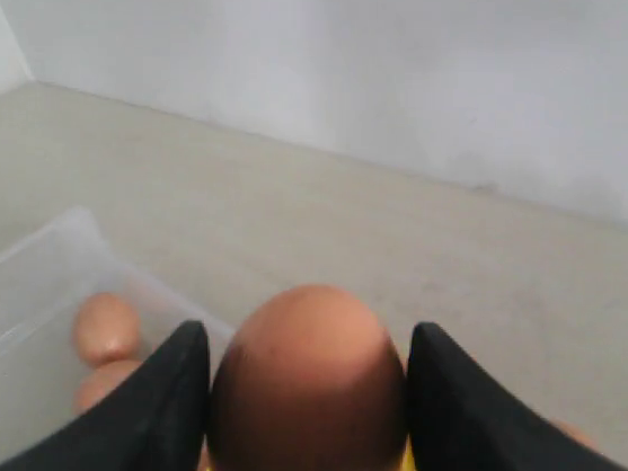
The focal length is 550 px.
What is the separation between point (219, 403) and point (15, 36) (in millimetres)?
970

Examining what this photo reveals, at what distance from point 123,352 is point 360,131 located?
296 mm

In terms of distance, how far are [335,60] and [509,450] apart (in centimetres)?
46.7

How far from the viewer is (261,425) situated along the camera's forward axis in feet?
0.31

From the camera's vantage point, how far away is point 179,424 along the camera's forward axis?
0.10 meters

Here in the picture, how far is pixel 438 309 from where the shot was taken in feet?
1.30

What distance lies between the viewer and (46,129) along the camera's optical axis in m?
0.79

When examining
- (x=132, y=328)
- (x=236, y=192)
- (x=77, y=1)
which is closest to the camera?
(x=132, y=328)

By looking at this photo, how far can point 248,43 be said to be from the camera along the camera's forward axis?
55.8cm

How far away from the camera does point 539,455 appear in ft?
0.24

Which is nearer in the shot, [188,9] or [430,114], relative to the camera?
[430,114]

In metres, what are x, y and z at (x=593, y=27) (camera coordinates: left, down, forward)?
(-0.183, -0.136, 0.361)

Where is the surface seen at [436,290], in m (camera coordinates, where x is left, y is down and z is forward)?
(-0.090, 0.040, 0.410)

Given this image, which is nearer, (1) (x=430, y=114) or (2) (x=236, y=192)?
(1) (x=430, y=114)

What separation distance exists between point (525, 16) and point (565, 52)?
0.120 feet

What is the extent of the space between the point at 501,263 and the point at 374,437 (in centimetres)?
34.6

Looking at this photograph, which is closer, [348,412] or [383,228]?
[348,412]

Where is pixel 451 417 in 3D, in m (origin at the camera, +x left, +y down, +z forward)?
(-0.022, 0.029, 0.091)

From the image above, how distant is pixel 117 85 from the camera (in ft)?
2.54

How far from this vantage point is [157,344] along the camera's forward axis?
16.23 inches

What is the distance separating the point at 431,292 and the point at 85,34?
23.83 inches

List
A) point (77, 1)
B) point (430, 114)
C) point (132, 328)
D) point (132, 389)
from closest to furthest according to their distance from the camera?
1. point (132, 389)
2. point (132, 328)
3. point (430, 114)
4. point (77, 1)

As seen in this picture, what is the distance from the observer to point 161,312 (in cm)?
43.6
